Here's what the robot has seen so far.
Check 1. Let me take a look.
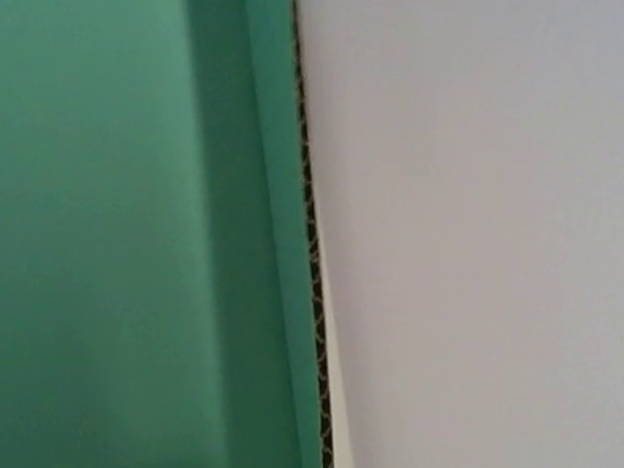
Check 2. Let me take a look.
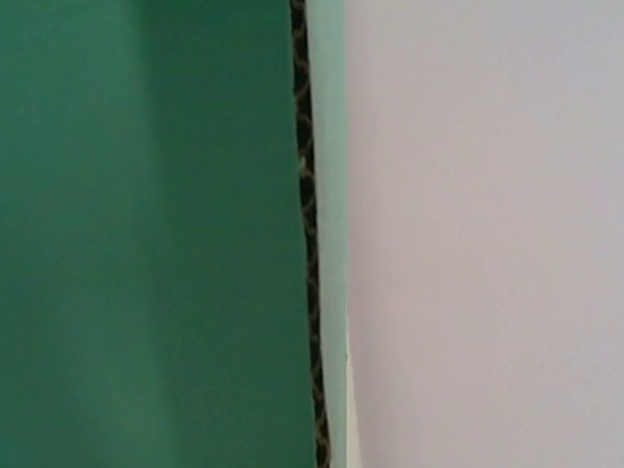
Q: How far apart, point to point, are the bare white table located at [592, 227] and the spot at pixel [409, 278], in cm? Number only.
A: 10.4
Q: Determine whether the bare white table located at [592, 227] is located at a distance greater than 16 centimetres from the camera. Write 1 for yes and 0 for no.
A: 1
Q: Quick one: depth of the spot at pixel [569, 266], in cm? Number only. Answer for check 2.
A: 32.7
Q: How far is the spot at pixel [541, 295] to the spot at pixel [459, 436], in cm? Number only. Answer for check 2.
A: 10.6
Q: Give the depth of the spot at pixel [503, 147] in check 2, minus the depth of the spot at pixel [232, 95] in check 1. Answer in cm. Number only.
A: 21.9
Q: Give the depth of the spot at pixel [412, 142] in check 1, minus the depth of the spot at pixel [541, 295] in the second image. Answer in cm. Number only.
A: 8.4
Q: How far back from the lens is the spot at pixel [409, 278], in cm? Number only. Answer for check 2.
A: 36.7
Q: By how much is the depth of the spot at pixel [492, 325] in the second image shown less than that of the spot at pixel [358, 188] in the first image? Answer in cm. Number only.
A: 8.5
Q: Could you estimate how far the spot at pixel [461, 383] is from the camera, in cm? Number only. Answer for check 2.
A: 36.6
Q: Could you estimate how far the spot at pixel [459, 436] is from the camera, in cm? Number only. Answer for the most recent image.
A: 37.4
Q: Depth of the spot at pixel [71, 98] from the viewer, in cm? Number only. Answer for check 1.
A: 10.8
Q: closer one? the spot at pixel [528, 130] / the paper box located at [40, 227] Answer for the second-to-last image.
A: paper box located at [40, 227]
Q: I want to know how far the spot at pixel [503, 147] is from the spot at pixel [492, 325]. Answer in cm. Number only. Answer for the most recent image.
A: 10.0
